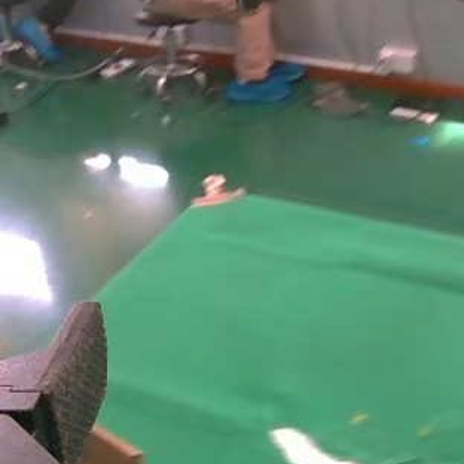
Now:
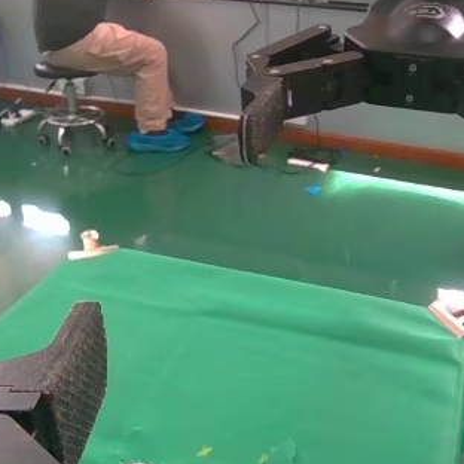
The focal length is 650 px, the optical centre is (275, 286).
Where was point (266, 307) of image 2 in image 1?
[412, 260]
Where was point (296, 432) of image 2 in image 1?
[460, 401]
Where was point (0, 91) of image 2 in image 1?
[101, 42]
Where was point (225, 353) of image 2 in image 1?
[370, 310]
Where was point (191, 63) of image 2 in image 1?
[293, 8]
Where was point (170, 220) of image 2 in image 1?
[271, 172]
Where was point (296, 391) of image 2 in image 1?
[455, 356]
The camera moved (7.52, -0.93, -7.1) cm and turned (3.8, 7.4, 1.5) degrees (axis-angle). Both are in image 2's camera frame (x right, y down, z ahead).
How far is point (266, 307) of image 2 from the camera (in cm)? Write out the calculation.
In image 1: (412, 260)
Lens distortion: small
Corrected for the turn = (412, 260) rotated by (-3.8, -7.4, -1.5) degrees = (326, 301)
Parallax in x = 326 - 266 = 60 px
Pixels from centre = 326 - 275 = 51 px
Depth = (focal length * move right - pixels from centre * move ahead) / parallax = (650 * 7.52 - 51 * (-7.1)) / 60 = (4888 - (-362.1)) / 60 = 5250.1 / 60 = 87.5 cm
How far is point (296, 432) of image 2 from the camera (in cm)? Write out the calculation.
In image 1: (460, 401)
Lens distortion: small
Corrected for the turn = (460, 401) rotated by (-3.8, -7.4, -1.5) degrees = (377, 438)
Parallax in x = 377 - 296 = 81 px
Pixels from centre = 377 - 275 = 102 px
Depth = (focal length * move right - pixels from centre * move ahead) / parallax = (650 * 7.52 - 102 * (-7.1)) / 81 = (4888 - (-724.2)) / 81 = 5612.2 / 81 = 69.3 cm
